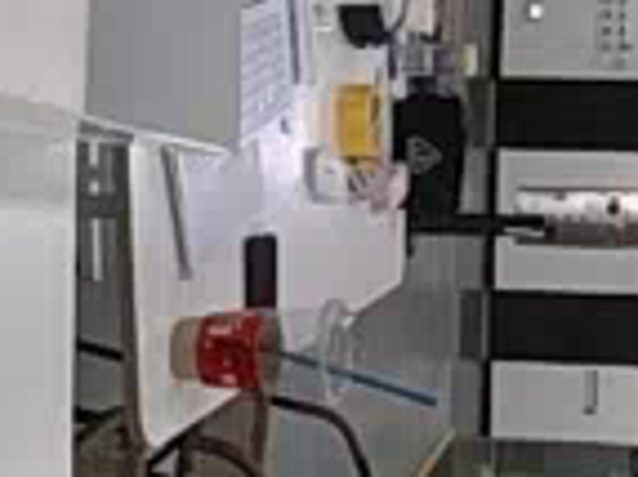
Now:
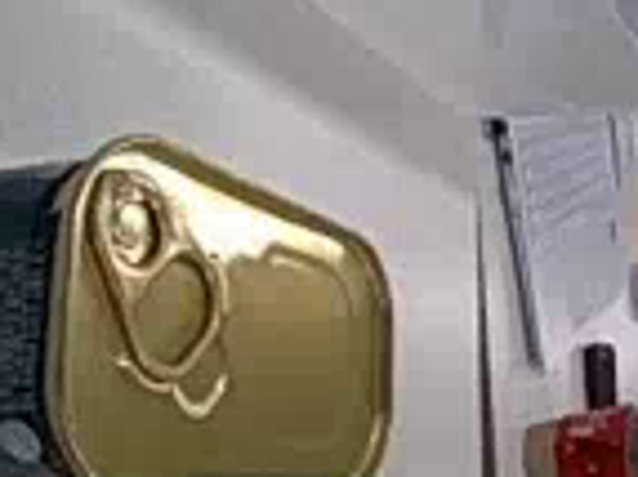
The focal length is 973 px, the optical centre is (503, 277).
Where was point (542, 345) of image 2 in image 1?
[191, 255]
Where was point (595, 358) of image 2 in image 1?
[255, 250]
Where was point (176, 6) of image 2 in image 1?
out of view
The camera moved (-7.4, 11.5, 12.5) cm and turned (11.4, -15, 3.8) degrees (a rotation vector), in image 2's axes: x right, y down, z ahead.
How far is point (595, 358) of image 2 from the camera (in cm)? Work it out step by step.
Match in image 1: (255, 250)
Lens distortion: small
Corrected for the turn = (255, 250) rotated by (-11.4, 15, -3.8) degrees = (519, 452)
Disparity in y = 452 - 358 = 94 px
Pixels from centre = 452 - 277 = 175 px
Depth = (focal length * move down - pixels from centre * move ahead) / disparity = (973 * 11.5 - 175 * 12.5) / 94 = (11189.5 - 2187.5) / 94 = 9002 / 94 = 95.8 cm
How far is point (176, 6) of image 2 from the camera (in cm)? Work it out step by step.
Match in image 1: out of view, so can't triangulate
Estimated depth ~ 23.8 cm
